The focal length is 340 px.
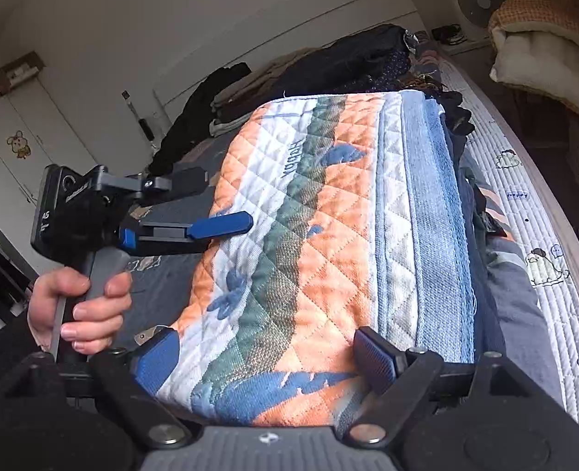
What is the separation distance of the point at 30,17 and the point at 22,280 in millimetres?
2246

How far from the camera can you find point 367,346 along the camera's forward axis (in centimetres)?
11.8

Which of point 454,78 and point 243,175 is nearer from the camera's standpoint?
point 243,175

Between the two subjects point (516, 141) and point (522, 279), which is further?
point (516, 141)

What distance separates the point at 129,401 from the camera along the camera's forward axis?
0.063 metres

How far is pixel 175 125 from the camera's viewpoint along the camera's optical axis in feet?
6.148

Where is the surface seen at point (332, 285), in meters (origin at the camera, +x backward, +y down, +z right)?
(-0.163, 0.024, 0.021)

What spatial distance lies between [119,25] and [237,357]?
2545 mm

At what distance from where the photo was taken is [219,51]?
70.82 inches

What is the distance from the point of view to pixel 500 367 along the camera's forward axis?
7.7cm

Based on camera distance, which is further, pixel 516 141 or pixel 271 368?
pixel 516 141

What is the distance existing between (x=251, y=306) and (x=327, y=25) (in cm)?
177.9

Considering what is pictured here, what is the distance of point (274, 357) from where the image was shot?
14.5cm

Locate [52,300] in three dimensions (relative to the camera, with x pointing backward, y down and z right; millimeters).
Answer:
(-233, 52, -197)

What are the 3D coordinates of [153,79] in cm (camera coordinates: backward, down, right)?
(-209.1, -110.8, -93.2)

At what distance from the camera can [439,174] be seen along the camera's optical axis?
0.188 meters

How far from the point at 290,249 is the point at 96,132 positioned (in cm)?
303.3

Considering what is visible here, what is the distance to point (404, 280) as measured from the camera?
0.148 m

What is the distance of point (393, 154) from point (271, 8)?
70.27 inches

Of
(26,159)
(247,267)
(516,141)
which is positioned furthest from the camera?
(26,159)

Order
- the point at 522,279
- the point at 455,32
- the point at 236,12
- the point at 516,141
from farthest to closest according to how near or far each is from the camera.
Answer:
1. the point at 236,12
2. the point at 455,32
3. the point at 516,141
4. the point at 522,279

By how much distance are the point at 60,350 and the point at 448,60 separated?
131.5 cm

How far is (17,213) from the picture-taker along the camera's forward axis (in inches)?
80.53
